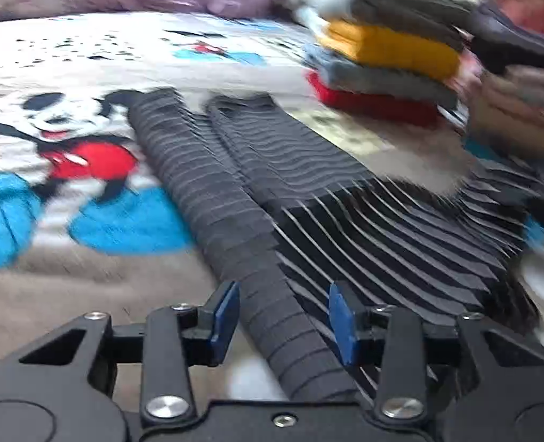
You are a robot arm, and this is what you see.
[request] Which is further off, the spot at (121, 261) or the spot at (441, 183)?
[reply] spot at (441, 183)
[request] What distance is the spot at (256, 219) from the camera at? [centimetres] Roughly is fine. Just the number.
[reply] 25
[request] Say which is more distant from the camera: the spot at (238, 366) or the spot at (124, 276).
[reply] spot at (124, 276)
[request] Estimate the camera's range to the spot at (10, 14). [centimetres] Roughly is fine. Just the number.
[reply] 96
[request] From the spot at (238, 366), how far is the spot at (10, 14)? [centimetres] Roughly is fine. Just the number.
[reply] 136
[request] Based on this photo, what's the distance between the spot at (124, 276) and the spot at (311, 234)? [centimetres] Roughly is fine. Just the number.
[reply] 11
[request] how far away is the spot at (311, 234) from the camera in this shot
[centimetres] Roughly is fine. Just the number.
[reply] 24
